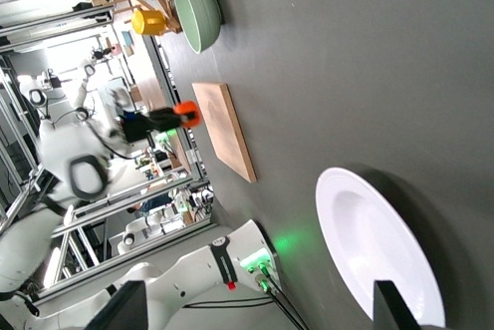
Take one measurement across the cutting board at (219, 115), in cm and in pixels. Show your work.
Actual size ≈ 24.1 cm
Opposite edges: (209, 83), (237, 172)
Apparent size = √((237 - 209)² + (172 - 83)²) = 93 px
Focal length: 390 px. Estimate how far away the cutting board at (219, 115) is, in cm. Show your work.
Distance = focal length · actual size / apparent size = 390 · 24.1 / 93 = 101.1 cm
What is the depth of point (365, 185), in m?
0.379
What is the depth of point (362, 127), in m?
0.413
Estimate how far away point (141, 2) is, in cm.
113.5
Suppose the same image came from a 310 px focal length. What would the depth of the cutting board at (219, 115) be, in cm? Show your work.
Distance = focal length · actual size / apparent size = 310 · 24.1 / 93 = 80.3 cm
